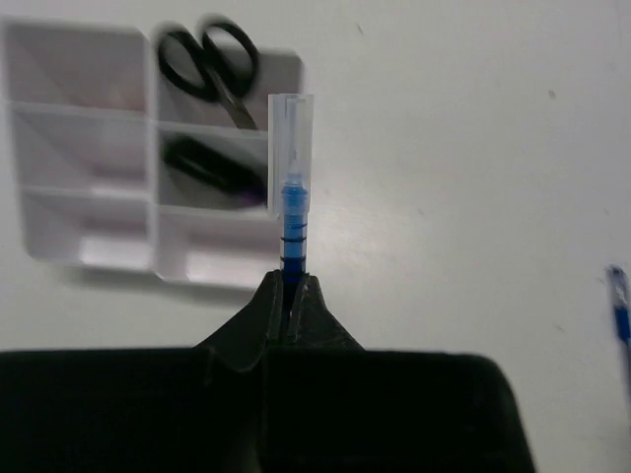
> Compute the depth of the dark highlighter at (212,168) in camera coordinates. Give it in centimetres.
28.4 centimetres.
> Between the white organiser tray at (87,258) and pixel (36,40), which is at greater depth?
The farther one is the white organiser tray at (87,258).
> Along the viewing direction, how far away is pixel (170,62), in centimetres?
Approximately 24.6 centimetres.
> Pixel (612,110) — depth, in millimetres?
About 387 millimetres from the camera.
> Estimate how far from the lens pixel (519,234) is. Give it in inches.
I'd say 14.3 inches.
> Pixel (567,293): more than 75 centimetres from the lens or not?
Nope.
